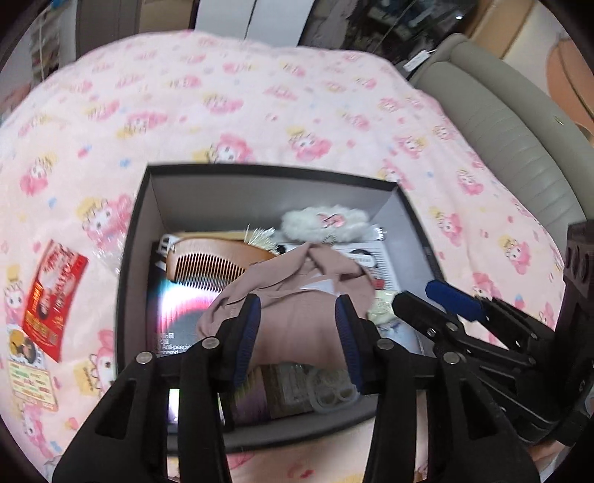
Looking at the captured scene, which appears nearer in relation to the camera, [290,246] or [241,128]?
[290,246]

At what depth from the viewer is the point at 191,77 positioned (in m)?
0.422

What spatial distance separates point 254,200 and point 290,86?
46.6cm

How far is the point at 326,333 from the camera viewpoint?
18.2 cm

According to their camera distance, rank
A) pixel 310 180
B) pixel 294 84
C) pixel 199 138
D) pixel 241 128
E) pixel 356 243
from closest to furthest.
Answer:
pixel 310 180
pixel 356 243
pixel 199 138
pixel 241 128
pixel 294 84

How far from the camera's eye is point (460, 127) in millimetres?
677

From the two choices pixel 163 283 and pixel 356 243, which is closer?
pixel 163 283

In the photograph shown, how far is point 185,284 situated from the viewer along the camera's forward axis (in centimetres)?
19.3

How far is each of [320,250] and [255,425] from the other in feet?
0.590

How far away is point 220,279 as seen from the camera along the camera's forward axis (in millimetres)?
200

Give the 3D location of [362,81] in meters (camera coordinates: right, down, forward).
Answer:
(0.242, -0.580, 0.651)

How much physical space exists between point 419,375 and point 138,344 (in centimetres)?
18.6

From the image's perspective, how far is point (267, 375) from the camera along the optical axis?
176 millimetres

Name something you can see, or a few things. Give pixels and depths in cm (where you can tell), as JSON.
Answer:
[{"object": "red packet", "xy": [52, 297]}, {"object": "grey padded headboard", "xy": [501, 130]}, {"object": "dark cardboard box", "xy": [128, 268], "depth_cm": 13.6}, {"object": "wooden comb", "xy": [208, 264], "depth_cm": 19.9}, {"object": "pink cartoon-print blanket", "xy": [260, 104], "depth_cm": 42.5}]

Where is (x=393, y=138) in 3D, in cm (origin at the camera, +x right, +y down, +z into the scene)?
(25.3, -27.0, 50.7)

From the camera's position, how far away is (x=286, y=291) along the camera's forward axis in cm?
19.2

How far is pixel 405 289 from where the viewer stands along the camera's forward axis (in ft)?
0.853

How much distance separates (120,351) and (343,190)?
0.266 meters
